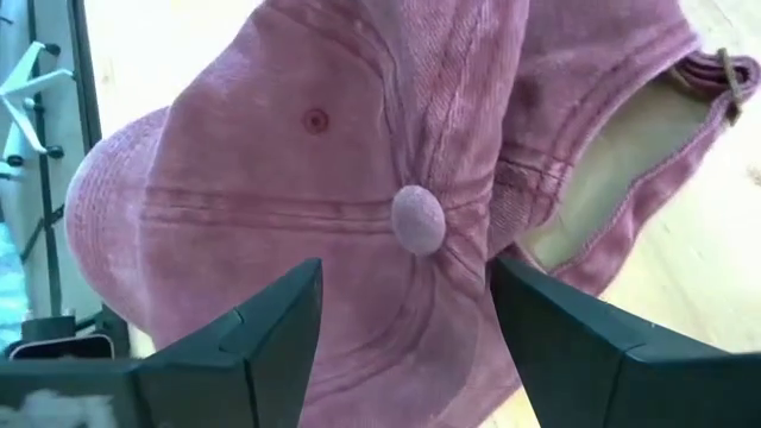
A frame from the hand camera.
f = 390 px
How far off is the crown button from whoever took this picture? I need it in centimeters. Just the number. 9.4
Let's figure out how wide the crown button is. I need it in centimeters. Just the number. 1.3
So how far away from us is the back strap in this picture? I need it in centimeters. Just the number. 11.8
